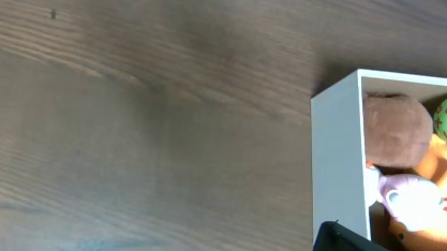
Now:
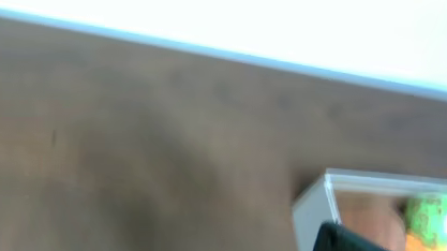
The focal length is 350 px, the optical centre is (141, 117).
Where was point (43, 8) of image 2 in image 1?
out of view
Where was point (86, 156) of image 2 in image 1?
[90, 36]
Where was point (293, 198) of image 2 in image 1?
[315, 89]
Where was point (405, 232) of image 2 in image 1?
[432, 131]
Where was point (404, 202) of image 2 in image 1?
[440, 99]
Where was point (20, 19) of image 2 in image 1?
out of view
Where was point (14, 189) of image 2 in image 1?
[14, 73]
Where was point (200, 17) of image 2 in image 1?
out of view
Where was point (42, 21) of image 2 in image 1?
out of view
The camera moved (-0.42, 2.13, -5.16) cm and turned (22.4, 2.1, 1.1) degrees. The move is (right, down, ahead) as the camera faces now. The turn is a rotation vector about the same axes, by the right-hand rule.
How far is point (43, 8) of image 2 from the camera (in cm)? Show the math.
Same point in image 1: out of view, so can't triangulate
Depth by eye: about 70.0 cm
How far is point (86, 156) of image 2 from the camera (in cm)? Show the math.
Same point in image 1: (90, 36)
Lens distortion: small
With the camera's turn undone = (90, 36) rotated by (-22.4, -2.1, -1.1) degrees = (77, 176)
Disparity in y = 176 - 156 = 20 px
Pixels from centre = 176 - 117 = 59 px
Depth = (focal length * move down - pixels from centre * move ahead) / disparity = (350 * 2.13 - 59 * (-5.16)) / 20 = (745.5 - (-304.44)) / 20 = 1049.94 / 20 = 52.5 cm
